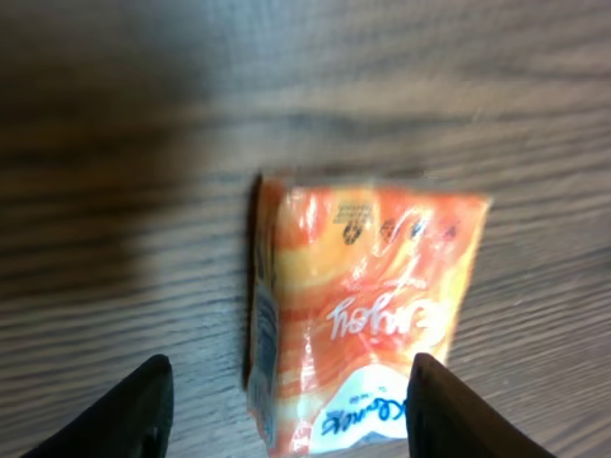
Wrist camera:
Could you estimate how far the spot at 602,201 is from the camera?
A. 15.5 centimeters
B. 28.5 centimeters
A
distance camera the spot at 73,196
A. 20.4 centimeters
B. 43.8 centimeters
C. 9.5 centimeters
C
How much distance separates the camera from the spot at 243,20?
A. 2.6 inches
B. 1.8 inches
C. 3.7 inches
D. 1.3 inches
C
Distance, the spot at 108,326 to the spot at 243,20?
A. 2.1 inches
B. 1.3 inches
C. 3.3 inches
C
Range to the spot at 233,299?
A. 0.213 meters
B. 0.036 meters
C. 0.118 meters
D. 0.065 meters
C
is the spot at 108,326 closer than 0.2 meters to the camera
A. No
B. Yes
B
